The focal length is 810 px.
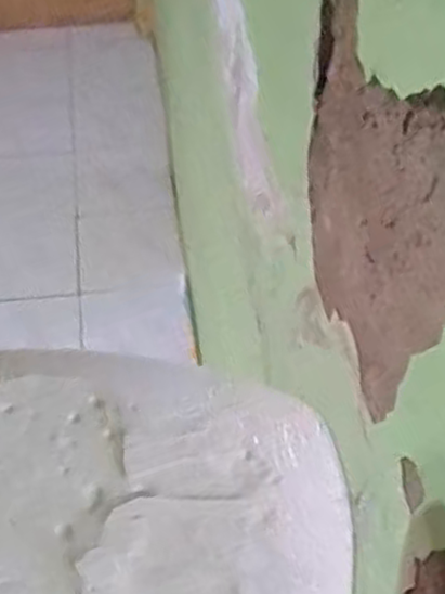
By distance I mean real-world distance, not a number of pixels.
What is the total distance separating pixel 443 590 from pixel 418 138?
0.253 m

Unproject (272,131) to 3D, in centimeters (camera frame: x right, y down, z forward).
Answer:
(5.1, -17.5, 89.9)

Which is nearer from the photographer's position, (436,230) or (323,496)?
(323,496)

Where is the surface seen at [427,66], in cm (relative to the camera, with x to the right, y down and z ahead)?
(10.0, -11.3, 42.7)

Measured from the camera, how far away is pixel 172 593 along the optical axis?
0.356 metres

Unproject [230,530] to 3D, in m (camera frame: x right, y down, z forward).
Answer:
(0.004, 0.113, 0.384)

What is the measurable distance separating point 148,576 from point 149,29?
8.580 ft

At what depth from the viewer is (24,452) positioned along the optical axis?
40.3 cm

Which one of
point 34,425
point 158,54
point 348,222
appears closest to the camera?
point 34,425

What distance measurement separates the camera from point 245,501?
396 millimetres

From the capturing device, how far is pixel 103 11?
2790 millimetres

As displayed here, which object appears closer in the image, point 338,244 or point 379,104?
point 379,104

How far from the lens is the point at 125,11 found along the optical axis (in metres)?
2.728

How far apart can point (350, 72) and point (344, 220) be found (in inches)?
3.94

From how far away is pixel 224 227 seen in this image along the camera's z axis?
191.1 cm

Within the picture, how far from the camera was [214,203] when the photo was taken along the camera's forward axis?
1925 millimetres

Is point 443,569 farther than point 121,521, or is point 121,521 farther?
point 443,569

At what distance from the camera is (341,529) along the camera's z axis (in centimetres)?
37.1

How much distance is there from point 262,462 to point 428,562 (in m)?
0.140

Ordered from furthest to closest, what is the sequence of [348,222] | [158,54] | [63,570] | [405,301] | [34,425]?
[158,54], [348,222], [405,301], [34,425], [63,570]

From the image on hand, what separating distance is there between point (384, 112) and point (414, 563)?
276 mm

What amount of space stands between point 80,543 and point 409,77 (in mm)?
293

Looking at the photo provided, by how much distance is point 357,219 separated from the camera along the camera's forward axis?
554 millimetres
